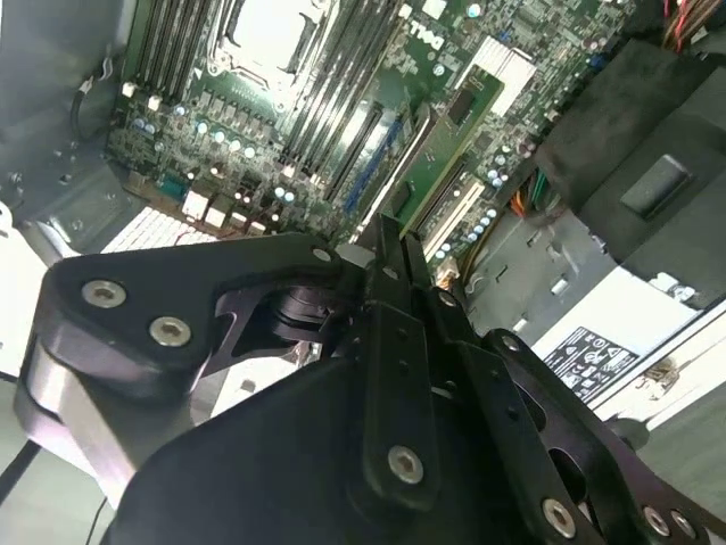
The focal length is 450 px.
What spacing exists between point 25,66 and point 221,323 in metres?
0.247

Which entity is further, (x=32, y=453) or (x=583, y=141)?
(x=32, y=453)

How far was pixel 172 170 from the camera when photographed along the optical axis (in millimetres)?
389

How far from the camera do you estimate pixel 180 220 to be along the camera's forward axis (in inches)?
14.82

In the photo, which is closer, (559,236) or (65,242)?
(65,242)

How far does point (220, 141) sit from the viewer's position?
36.5 centimetres

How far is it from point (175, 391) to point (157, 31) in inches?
13.53

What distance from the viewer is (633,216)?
244 millimetres

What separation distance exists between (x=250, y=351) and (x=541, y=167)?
0.289m

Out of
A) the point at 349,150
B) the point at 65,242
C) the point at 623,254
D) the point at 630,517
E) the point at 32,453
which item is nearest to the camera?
the point at 630,517

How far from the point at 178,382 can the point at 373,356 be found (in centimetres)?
3.3

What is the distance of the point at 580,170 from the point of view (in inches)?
10.98

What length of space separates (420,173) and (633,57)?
21.3 cm

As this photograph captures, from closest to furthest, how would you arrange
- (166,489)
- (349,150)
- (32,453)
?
1. (166,489)
2. (349,150)
3. (32,453)

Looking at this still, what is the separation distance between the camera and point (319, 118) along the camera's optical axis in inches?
14.04

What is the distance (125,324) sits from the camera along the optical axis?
0.226ft

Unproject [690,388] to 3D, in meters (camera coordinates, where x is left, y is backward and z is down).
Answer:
(-0.380, -0.519, 0.135)

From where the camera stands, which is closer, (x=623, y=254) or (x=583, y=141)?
(x=623, y=254)

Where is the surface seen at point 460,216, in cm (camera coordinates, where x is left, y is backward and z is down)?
(-8.3, -38.5, -4.8)

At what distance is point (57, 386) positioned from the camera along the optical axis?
0.071 metres

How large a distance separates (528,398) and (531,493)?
0.138 ft

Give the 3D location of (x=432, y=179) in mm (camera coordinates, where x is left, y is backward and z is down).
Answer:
(-25, -160, -33)

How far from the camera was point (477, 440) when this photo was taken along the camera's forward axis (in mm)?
81
